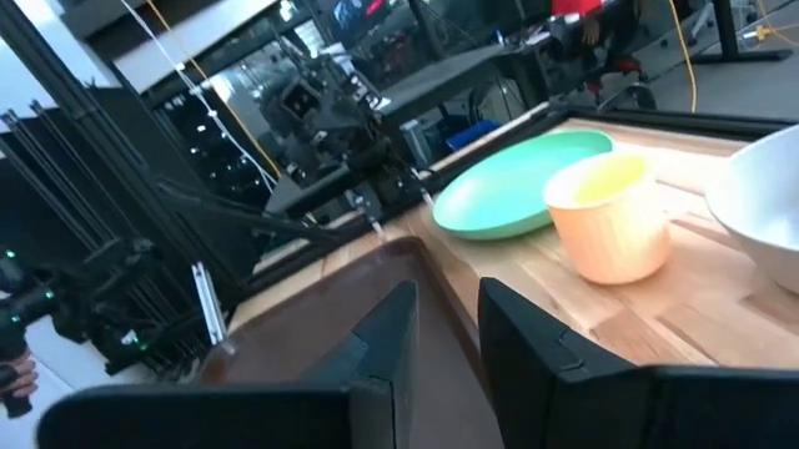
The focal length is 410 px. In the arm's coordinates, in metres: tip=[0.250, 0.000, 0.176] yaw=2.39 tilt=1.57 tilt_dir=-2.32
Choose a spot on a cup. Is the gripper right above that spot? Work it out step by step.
Cup: pixel (587, 216)
Where the gripper would land: below the picture
Gap right in the picture ≈ 0.088 m
Gap up in the picture ≈ 0.200 m
Picture right, in the arm's axes = (cos(yaw), sin(yaw)) = (cos(2.39), sin(2.39)) = (-0.731, 0.683)
Picture up, in the arm's axes = (-sin(yaw), cos(yaw)) = (-0.683, -0.731)
Move = gap right × picture right + gap up × picture up = 0.088 × (-0.731, 0.683) + 0.200 × (-0.683, -0.731) = (-0.201, -0.086) m
New position = tip + move = (0.250, 0.000) + (-0.201, -0.086) = (0.049, -0.086) m
Length of the move = √((-0.201)² + (-0.086)²) = 0.219 m
Lined up (within 0.02 m)? 0.219 ≥ 0.02, so no
